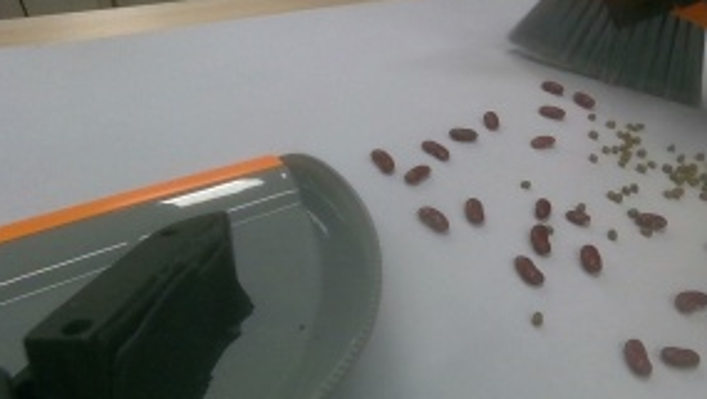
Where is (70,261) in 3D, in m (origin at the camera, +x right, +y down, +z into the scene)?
(-0.103, 0.023, 0.212)

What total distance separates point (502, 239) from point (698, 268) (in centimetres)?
9.2

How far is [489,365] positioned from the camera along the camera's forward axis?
18.8cm

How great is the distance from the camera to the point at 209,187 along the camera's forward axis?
9.81 inches

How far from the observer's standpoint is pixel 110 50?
0.353 metres

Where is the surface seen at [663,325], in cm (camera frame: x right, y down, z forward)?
(12.5, 5.1, 20.3)

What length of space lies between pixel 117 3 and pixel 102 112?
4.093 ft

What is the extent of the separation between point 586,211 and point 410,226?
0.302 feet

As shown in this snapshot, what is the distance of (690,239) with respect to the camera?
0.245 meters

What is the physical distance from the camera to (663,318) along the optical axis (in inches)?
8.13

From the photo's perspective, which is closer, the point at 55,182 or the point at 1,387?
the point at 1,387

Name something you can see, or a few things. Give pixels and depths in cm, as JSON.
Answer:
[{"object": "pan", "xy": [266, 276], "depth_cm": 21.4}]

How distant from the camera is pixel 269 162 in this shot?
0.264 meters

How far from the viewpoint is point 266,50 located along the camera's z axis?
370mm

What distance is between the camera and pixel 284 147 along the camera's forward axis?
284 mm

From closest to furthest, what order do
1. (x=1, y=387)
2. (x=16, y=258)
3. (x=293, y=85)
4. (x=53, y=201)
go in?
(x=1, y=387), (x=16, y=258), (x=53, y=201), (x=293, y=85)

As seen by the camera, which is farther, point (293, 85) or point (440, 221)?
point (293, 85)

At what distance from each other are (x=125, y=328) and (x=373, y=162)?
220mm
